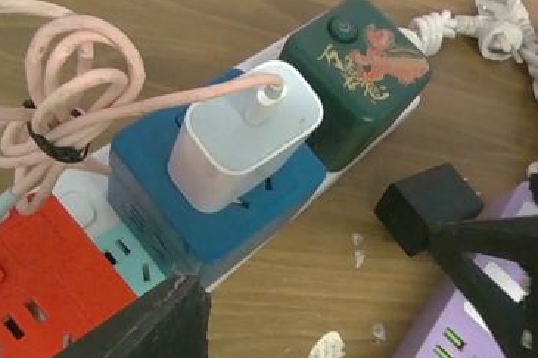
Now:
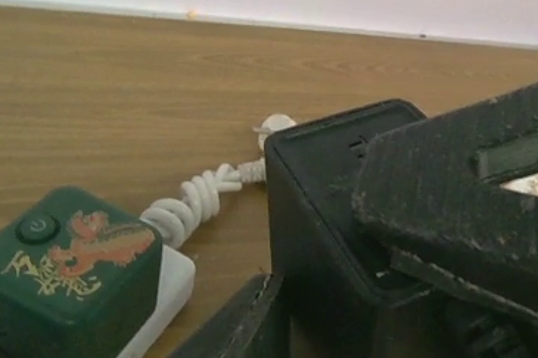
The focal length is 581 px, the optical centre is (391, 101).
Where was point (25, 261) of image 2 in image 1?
[334, 55]
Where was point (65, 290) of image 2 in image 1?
[363, 91]
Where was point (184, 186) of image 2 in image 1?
[417, 21]
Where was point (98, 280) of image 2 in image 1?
[386, 90]
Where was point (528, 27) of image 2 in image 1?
out of view
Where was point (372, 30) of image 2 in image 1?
out of view
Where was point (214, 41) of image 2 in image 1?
out of view
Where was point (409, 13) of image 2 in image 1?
out of view
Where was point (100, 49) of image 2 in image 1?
out of view
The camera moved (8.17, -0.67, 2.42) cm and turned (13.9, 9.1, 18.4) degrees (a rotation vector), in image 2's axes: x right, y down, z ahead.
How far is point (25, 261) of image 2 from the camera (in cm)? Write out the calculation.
Match in image 1: (334, 55)
Lens distortion: small
With the camera's turn undone = (334, 55) rotated by (-13.9, -9.1, -18.4) degrees = (249, 232)
Parallax in x = 249 - 25 = 224 px
Pixels from centre = 249 - 391 = -142 px
Depth = (focal length · move right - pixels from centre · move ahead) / parallax = (581 · 8.17 - (-142) · 2.42) / 224 = (4746.77 - (-343.64)) / 224 = 5090.41 / 224 = 22.7 cm
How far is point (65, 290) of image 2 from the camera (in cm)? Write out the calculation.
Match in image 1: (363, 91)
Lens distortion: small
With the camera's turn undone = (363, 91) rotated by (-13.9, -9.1, -18.4) degrees = (290, 259)
Parallax in x = 290 - 65 = 225 px
Pixels from centre = 290 - 391 = -101 px
Depth = (focal length · move right - pixels from centre · move ahead) / parallax = (581 · 8.17 - (-101) · 2.42) / 225 = (4746.77 - (-244.42)) / 225 = 4991.19 / 225 = 22.2 cm
